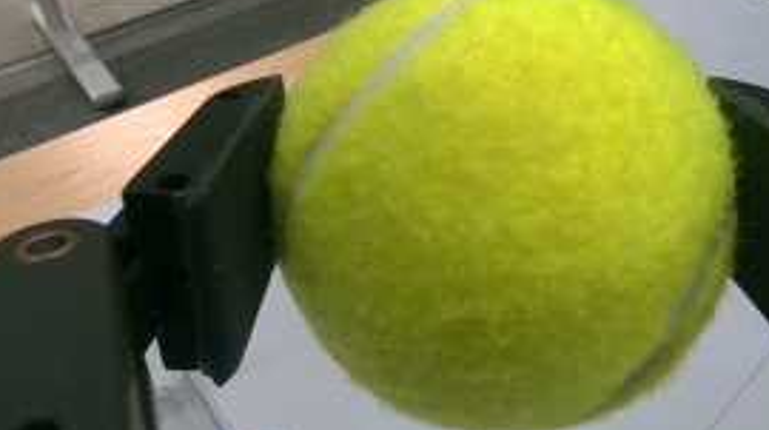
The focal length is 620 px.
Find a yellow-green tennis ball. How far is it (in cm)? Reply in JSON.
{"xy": [505, 166], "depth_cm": 7.7}
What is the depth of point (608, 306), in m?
0.08
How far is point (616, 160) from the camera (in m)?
0.08
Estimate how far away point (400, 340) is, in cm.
8.4
